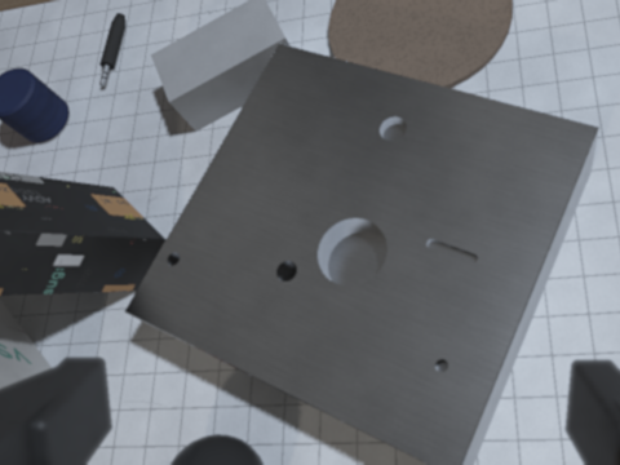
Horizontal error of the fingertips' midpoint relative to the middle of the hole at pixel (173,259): 0.140 m
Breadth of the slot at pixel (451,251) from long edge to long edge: 0.004 m
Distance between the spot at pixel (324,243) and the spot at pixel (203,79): 0.124 m
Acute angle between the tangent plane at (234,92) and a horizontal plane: 90 deg
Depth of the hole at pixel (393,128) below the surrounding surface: 0.006 m
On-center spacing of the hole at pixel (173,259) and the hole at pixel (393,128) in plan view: 0.115 m
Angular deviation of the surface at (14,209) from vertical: 23 deg
